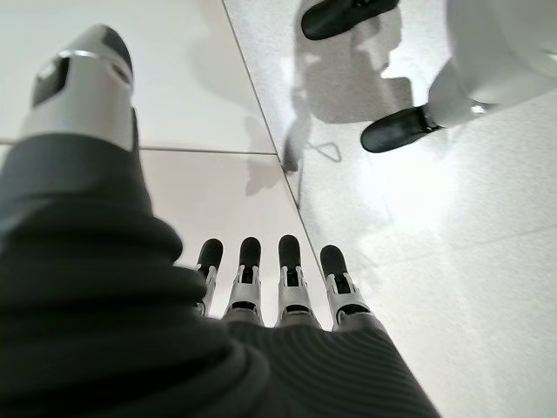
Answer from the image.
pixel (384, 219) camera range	58.5 centimetres
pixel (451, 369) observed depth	57.4 centimetres
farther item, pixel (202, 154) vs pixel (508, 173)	pixel (508, 173)
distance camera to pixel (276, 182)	48.7 centimetres
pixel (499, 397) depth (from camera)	55.5 centimetres
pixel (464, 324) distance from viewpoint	56.0 centimetres
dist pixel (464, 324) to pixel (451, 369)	10.1 centimetres
